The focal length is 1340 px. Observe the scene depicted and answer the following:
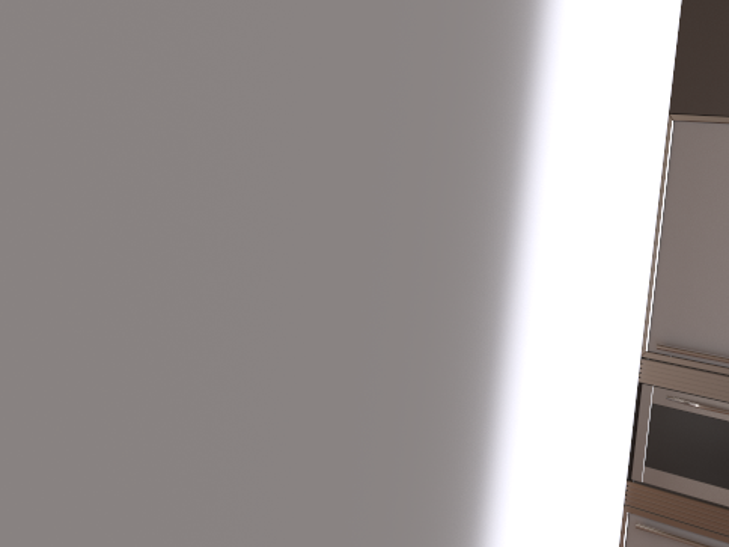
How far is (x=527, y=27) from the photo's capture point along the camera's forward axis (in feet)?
2.30

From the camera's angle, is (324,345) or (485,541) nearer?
(324,345)

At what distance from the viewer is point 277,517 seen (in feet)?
2.07

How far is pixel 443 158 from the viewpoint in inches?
26.4

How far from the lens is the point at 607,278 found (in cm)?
82

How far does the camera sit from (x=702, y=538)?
3949 mm

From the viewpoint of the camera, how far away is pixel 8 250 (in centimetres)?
52

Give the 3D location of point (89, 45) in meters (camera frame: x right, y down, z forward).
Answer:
(-0.11, -0.09, 0.54)

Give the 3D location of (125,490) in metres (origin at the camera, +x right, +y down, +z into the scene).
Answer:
(-0.10, 0.09, 0.57)

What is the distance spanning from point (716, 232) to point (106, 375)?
358cm

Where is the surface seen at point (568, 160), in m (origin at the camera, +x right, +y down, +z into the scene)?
(0.11, -0.06, 0.74)

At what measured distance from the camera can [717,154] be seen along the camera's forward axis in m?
3.95

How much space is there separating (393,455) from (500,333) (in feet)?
0.30

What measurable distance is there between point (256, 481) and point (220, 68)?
0.19m

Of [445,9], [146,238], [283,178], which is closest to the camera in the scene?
[146,238]

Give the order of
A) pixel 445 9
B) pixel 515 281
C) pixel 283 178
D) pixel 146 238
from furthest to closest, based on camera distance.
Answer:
1. pixel 515 281
2. pixel 445 9
3. pixel 283 178
4. pixel 146 238

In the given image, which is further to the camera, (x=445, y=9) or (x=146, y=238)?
(x=445, y=9)

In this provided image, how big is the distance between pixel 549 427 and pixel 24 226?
0.34 metres

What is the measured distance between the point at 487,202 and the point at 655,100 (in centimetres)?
19

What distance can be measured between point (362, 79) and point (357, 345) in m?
0.13

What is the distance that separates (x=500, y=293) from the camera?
28.0 inches

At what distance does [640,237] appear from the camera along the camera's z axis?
0.84 m

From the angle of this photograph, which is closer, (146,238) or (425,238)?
(146,238)
